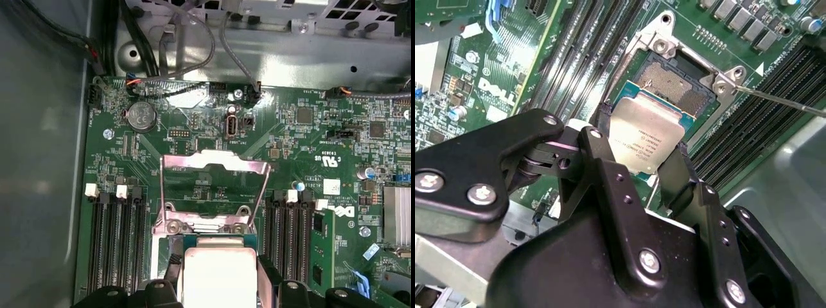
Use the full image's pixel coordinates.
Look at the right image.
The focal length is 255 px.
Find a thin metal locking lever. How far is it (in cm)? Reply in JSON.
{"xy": [782, 102], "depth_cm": 12.1}
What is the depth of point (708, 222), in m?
0.093
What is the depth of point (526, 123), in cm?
9.6
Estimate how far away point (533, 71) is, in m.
0.140
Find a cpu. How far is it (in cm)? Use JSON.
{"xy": [650, 128], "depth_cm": 14.4}
